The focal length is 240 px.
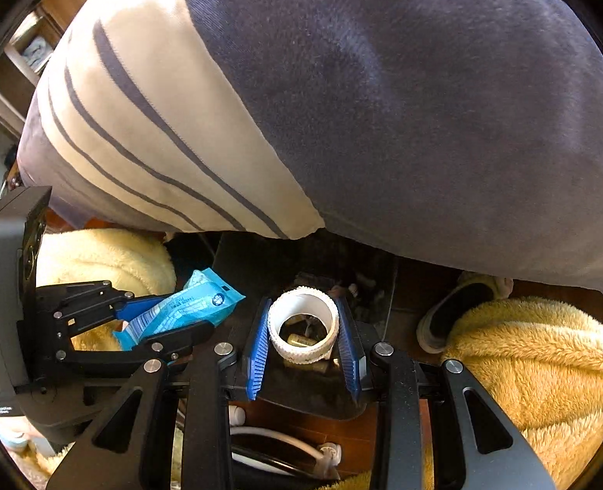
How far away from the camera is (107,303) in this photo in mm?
124

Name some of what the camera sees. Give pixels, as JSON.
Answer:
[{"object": "stiff white tape ring", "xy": [304, 325]}, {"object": "dark bin", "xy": [379, 255]}]

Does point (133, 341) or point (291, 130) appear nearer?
point (291, 130)

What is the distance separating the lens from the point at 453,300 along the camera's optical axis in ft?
1.108

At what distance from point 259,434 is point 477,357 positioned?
35.9 centimetres

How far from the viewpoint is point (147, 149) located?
108mm

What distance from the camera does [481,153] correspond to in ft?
0.182

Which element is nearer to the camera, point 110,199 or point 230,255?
point 110,199

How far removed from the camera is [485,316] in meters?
0.215

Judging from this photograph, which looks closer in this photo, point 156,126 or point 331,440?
point 156,126

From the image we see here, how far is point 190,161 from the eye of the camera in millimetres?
118

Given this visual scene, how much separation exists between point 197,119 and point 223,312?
0.125 metres

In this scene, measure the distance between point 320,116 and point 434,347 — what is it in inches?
15.44

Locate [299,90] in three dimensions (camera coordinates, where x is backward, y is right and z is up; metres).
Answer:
(-0.060, -0.001, 0.046)

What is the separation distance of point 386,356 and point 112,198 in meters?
0.273

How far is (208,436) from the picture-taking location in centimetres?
3.8

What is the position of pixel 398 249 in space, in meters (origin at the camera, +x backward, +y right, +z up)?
(-0.187, 0.080, -0.004)

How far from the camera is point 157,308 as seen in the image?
0.442ft
